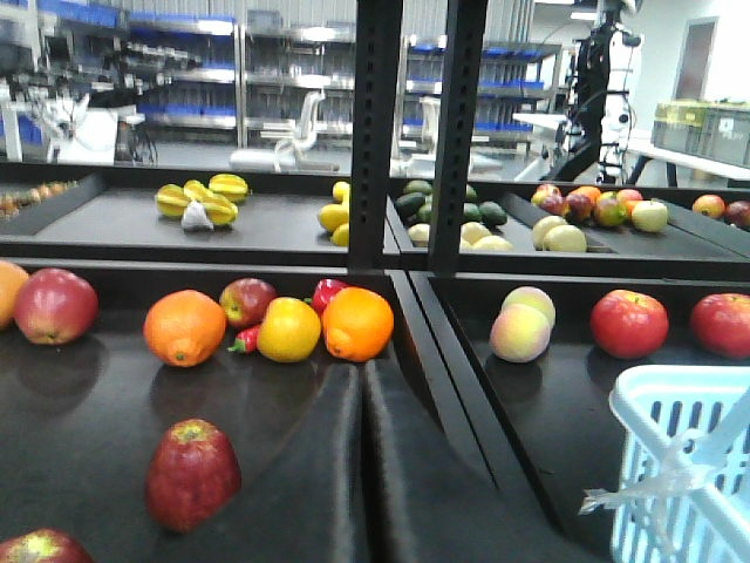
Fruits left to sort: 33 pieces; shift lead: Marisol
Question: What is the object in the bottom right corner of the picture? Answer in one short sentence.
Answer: It is a pale blue plastic basket with slotted sides.

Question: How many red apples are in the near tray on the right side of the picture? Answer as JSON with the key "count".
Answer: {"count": 2}

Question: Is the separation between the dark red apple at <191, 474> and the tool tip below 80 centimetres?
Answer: Yep

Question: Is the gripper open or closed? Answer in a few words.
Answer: Closed, fingers together.

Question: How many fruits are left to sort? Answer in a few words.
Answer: 33 pieces

